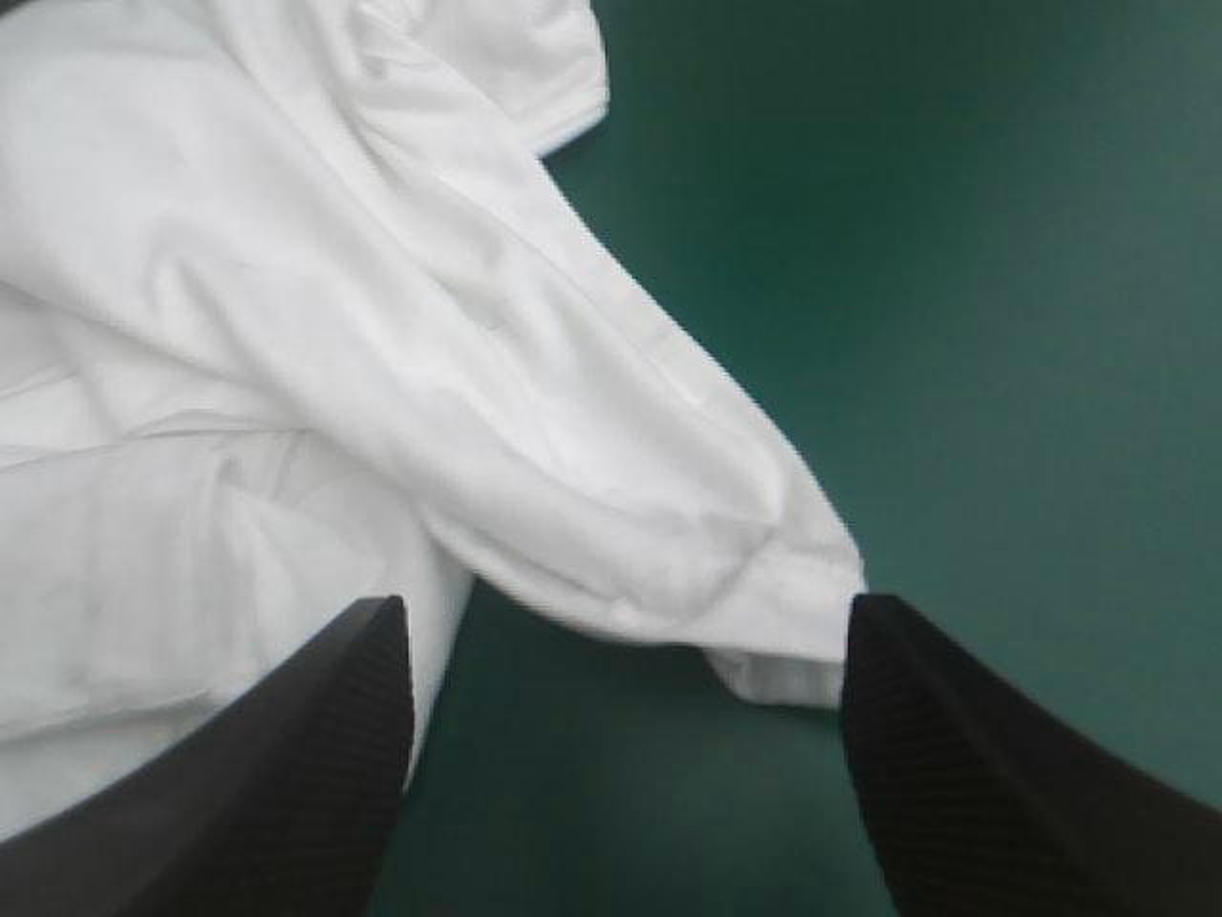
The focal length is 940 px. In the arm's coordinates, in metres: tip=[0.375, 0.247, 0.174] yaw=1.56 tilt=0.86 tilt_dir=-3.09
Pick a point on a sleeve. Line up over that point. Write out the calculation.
Sleeve: pixel (764, 575)
Going straight down, the gripper lands at: (638, 767)
Gap right in the picture ≈ 0.028 m
Gap up in the picture ≈ 0.037 m
Picture right, in the arm's axes = (cos(yaw), sin(yaw)) = (cos(1.56), sin(1.56)) = (0.011, 1.000)
Picture up, in the arm's axes = (-sin(yaw), cos(yaw)) = (-1.000, 0.011)
Move = gap right × picture right + gap up × picture up = 0.028 × (0.011, 1.000) + 0.037 × (-1.000, 0.011) = (-0.037, 0.028) m
Target = tip + move = (0.375, 0.247) + (-0.037, 0.028) = (0.338, 0.275) m
Distance to move = √((-0.037)² + 0.028²) = 0.046 m
Lined up already (within 0.02 m)? 0.046 ≥ 0.02, so no
